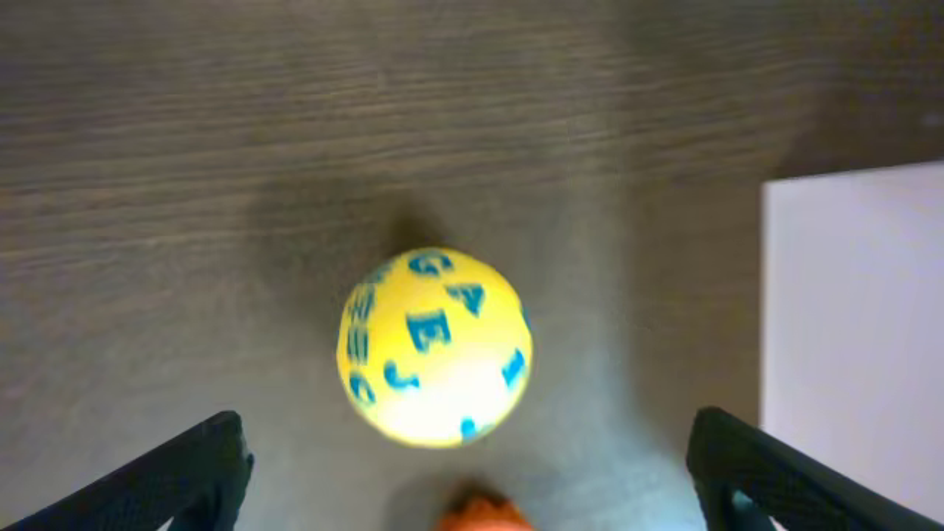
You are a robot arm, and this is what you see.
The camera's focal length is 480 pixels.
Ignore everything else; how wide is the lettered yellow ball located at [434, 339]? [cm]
6.1 cm

